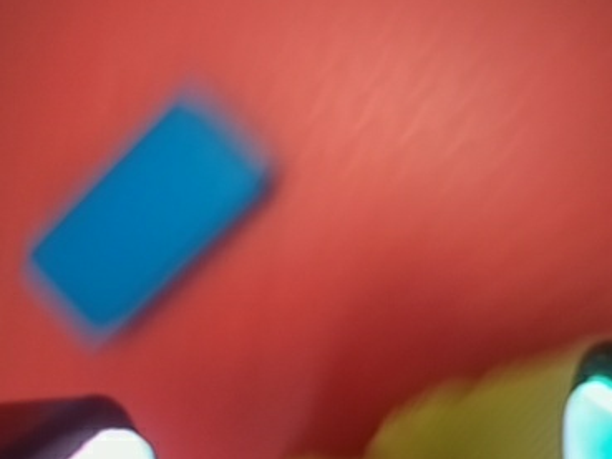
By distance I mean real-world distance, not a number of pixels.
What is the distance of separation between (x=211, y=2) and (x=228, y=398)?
99 mm

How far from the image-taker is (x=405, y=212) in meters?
0.13

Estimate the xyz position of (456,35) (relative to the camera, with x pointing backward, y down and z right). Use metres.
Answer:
(-0.127, -0.046, 0.036)

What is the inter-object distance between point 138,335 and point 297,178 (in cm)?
5.7

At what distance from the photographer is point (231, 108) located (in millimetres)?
136

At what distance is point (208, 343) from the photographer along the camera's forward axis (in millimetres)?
140

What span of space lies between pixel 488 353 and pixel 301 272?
0.05 m

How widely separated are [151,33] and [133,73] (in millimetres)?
11

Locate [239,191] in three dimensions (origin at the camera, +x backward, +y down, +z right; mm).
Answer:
(-120, -8, -14)

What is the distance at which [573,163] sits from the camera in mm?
124

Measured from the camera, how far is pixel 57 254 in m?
0.13

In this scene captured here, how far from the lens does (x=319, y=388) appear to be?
13.5cm

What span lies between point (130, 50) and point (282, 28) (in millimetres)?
39

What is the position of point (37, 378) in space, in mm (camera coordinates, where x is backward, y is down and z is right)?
(-148, 40, -72)

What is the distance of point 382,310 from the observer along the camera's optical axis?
132mm

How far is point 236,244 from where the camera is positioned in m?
0.14

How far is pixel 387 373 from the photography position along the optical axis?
0.13 m

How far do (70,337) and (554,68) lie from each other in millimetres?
139
